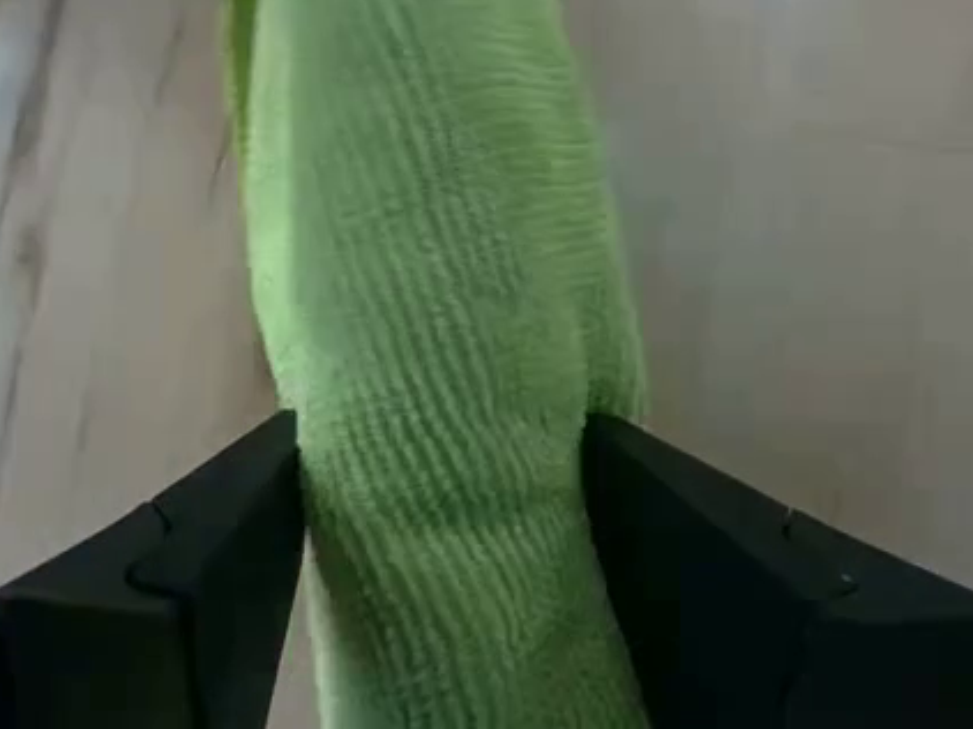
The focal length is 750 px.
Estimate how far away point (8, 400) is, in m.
0.117
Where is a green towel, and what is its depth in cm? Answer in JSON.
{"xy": [443, 301], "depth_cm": 9.1}
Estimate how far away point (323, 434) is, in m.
0.091
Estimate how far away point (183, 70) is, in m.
0.117
